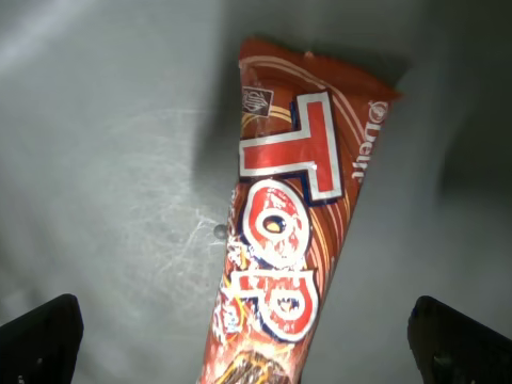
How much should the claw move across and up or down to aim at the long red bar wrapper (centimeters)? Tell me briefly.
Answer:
Correction is 2.2 centimeters right and 5.2 centimeters up.
